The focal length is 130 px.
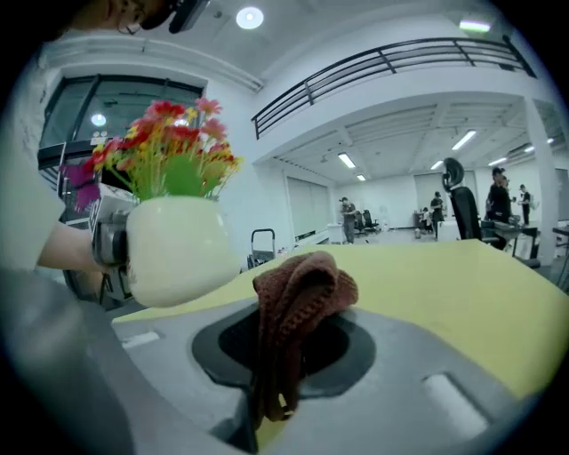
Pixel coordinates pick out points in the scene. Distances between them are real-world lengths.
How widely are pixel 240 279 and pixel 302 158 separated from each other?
3.959 m

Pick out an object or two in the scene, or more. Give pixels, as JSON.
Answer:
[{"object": "cloth", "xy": [298, 293]}]

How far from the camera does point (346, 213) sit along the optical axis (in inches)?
169.25

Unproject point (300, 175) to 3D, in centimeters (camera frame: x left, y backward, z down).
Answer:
(-52.2, -452.4, -191.6)

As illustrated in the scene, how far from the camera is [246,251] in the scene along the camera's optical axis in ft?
9.282

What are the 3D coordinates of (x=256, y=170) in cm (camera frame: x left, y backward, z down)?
(72.5, -308.7, -146.1)

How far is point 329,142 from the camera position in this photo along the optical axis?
109.95 inches

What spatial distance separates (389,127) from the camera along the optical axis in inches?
78.34

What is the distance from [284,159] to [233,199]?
1.976m

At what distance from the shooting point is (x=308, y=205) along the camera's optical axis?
510.2 centimetres

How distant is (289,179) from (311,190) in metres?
1.466

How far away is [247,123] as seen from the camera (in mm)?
2809

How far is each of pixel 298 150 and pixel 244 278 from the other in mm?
3478

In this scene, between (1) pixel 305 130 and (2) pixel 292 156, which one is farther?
(2) pixel 292 156

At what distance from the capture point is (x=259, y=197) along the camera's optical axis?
3.154m

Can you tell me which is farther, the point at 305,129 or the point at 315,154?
the point at 315,154

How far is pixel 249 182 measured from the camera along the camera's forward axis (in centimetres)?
294.2
